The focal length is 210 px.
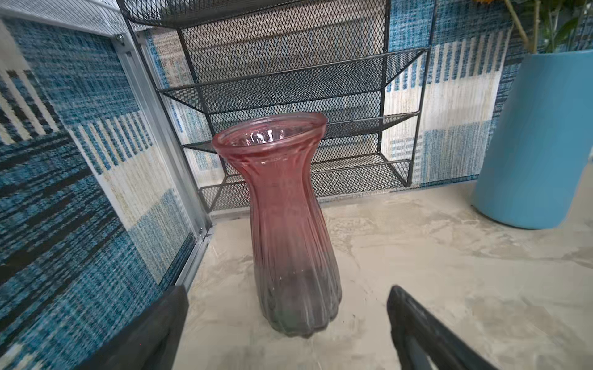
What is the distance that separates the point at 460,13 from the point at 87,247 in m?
0.639

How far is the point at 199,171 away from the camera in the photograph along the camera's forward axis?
448mm

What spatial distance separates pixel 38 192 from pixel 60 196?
2.0 centimetres

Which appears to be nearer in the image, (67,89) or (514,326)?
(514,326)

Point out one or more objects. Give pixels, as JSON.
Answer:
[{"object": "pink glass vase", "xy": [282, 205]}]

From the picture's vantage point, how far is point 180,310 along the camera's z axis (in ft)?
0.284

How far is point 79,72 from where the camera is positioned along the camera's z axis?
0.272 metres

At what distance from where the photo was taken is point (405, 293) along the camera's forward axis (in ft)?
0.284

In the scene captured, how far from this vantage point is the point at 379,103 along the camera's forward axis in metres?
0.395

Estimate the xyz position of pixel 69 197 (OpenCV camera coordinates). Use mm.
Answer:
(-249, 20, 240)

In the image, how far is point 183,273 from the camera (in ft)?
1.338

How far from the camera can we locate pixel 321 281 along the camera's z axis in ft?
0.703

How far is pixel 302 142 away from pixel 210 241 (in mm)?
339

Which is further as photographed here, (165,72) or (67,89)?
(165,72)

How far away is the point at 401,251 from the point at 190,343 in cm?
30.6

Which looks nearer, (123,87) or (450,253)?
(450,253)

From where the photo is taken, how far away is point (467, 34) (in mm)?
359

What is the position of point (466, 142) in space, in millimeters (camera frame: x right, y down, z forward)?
(380, -71, 433)
